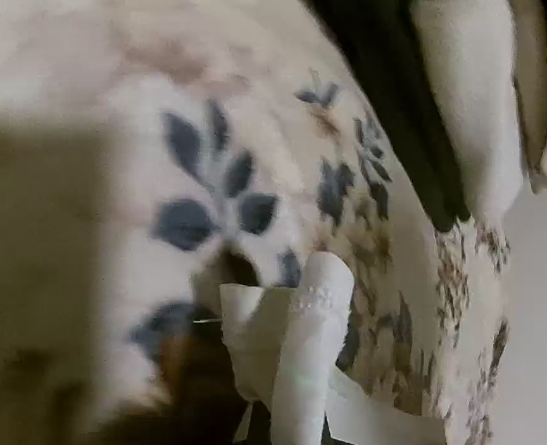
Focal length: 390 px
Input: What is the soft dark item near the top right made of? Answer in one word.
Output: Fabric
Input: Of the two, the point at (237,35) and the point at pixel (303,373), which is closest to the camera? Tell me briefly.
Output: The point at pixel (303,373) is closer to the camera.
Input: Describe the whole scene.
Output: A pale fabric with a printed leaf and flower pattern fills most of the view, partly in shadow on the left. Dark and white cloth items lie on it at the upper right. A white, rounded piece sticks up from the bottom of the picture.
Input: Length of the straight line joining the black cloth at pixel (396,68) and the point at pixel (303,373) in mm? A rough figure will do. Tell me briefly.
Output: I get 219 mm.
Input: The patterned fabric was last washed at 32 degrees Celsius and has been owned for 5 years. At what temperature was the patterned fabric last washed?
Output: It was last washed at 32 degrees Celsius.
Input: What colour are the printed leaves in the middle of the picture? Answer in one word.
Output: Blue
